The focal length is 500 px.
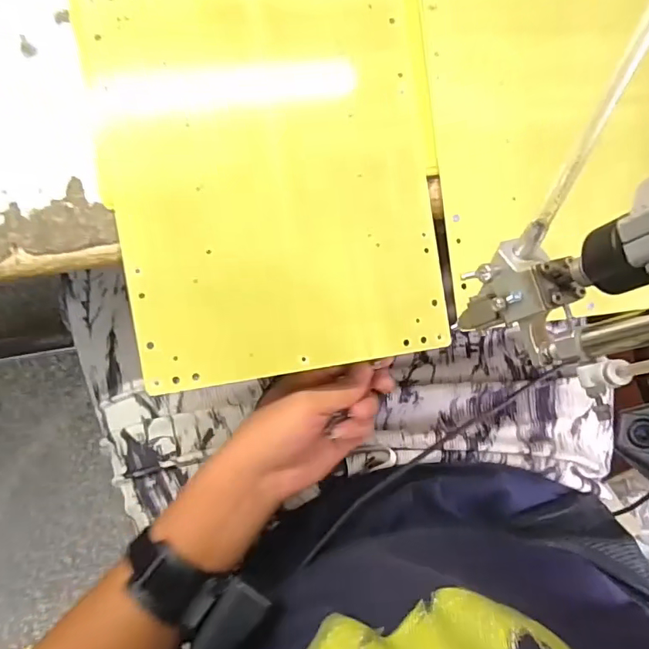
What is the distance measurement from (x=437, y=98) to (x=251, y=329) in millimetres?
199

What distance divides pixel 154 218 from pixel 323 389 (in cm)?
15.3

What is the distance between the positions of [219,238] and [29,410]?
0.906 m

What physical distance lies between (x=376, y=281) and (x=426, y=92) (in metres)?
0.133

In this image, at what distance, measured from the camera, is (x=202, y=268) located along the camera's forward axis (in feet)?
1.050

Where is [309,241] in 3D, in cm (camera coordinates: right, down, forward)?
(-0.9, -5.2, 32.7)

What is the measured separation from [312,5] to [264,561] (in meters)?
0.398

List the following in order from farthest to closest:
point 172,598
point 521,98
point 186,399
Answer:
1. point 186,399
2. point 521,98
3. point 172,598

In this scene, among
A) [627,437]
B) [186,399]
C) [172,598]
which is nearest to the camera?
[627,437]

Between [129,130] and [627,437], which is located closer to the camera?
[627,437]

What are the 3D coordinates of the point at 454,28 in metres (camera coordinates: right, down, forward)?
(0.088, -0.198, 0.347)

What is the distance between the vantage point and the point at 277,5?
331mm

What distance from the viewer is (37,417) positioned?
40.67 inches

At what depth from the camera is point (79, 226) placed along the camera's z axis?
31.9 cm

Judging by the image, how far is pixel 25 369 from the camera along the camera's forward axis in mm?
1027

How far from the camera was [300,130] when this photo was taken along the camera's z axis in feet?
1.081

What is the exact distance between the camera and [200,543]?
0.315m

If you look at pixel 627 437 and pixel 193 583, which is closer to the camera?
pixel 627 437

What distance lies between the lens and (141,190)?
0.314m

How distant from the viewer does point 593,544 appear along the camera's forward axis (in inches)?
15.31

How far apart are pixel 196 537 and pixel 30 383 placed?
872mm

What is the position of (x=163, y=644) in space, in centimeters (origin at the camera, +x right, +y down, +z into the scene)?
(-10.0, 20.1, 31.0)

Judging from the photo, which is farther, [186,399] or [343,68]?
[186,399]
